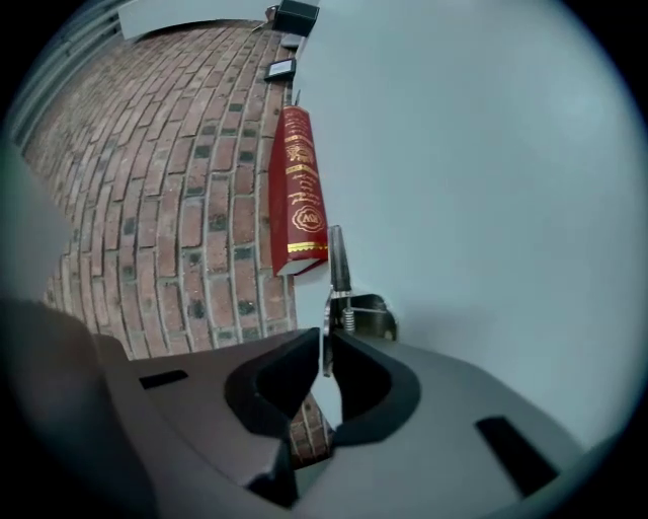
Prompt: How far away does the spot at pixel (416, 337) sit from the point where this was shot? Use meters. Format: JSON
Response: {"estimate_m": 0.076}

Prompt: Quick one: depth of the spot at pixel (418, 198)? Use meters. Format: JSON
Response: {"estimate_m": 0.072}

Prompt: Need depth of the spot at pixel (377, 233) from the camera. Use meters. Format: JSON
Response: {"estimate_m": 0.104}

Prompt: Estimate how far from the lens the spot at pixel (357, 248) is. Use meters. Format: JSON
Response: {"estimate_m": 0.124}

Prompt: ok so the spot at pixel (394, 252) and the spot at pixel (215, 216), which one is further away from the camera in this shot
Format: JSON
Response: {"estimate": "spot at pixel (215, 216)"}

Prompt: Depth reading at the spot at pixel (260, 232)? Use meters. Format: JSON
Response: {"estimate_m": 0.328}

